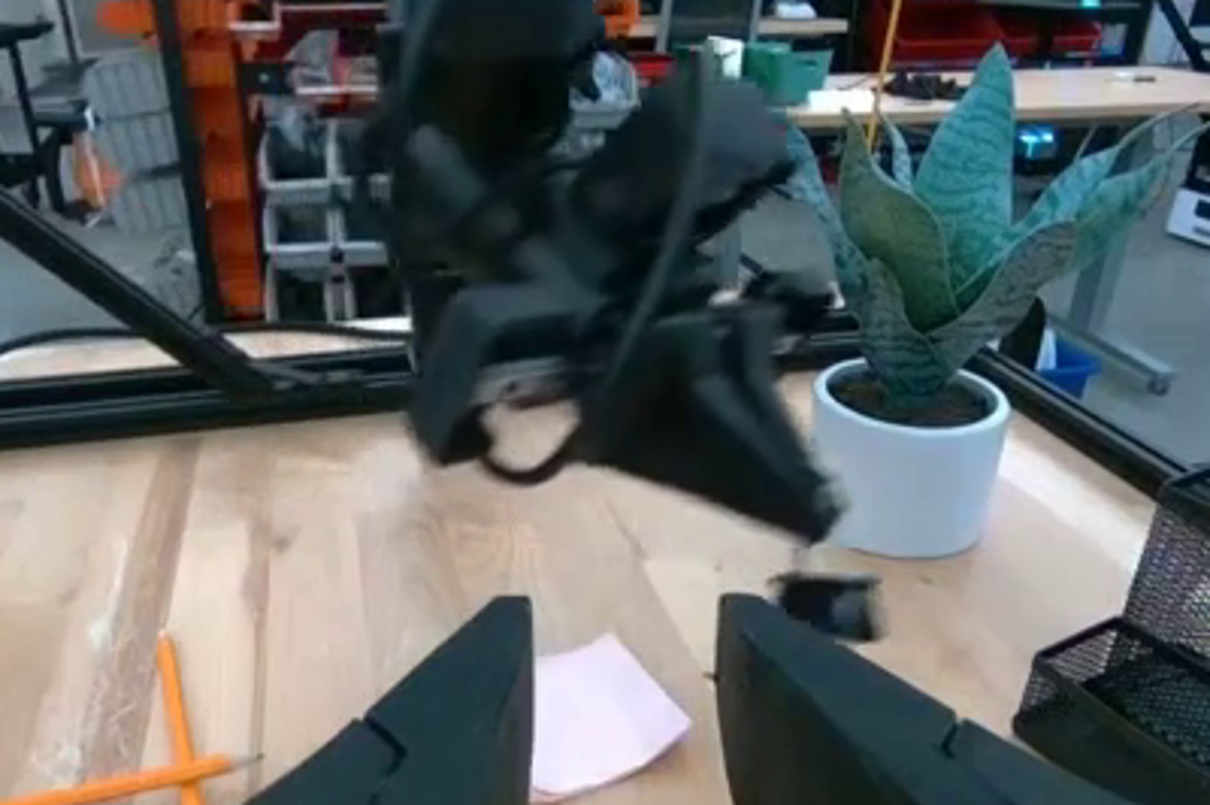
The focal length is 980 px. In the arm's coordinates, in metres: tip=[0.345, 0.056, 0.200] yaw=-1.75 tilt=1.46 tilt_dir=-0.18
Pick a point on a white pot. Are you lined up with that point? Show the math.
White pot: pixel (915, 476)
Spot straight below the gripper: below the picture
Error right in the picture ≈ 0.174 m
Error up in the picture ≈ 0.332 m
Picture right, in the arm's axes = (cos(yaw), sin(yaw)) = (cos(-1.75), sin(-1.75)) = (-0.178, -0.984)
Picture up, in the arm's axes = (-sin(yaw), cos(yaw)) = (0.984, -0.178)
Move = error right × picture right + error up × picture up = 0.174 × (-0.178, -0.984) + 0.332 × (0.984, -0.178) = (0.296, -0.230) m
Goal = tip + move = (0.345, 0.056) + (0.296, -0.230) = (0.641, -0.174) m
Distance to move = √(0.296² + (-0.230)²) = 0.375 m
Lined up (within 0.02 m)? 0.375 ≥ 0.02, so no
